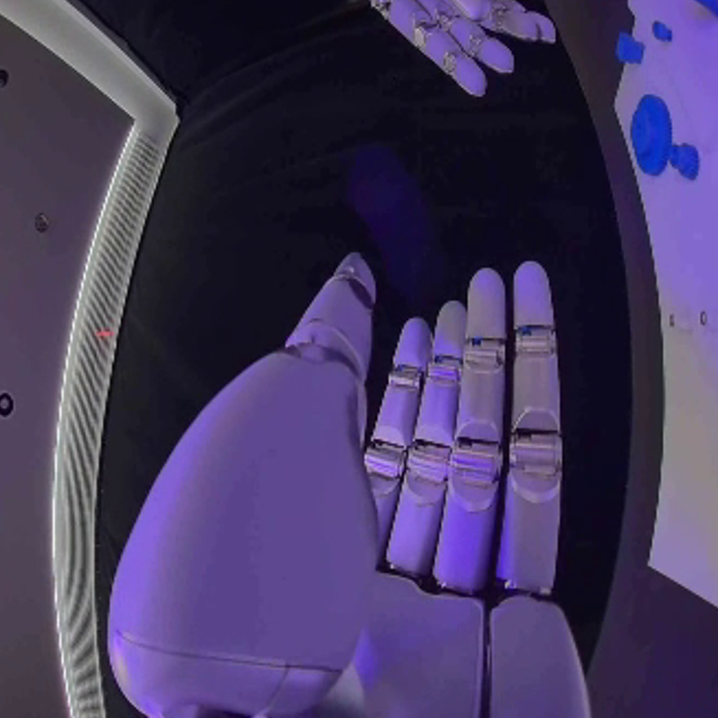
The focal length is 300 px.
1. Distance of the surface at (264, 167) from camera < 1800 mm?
Yes.
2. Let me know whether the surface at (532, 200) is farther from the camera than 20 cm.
Yes.
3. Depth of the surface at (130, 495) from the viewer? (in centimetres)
93.1 cm.
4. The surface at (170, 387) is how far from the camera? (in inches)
35.9 in.
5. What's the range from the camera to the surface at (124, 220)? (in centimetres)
121.7 cm.
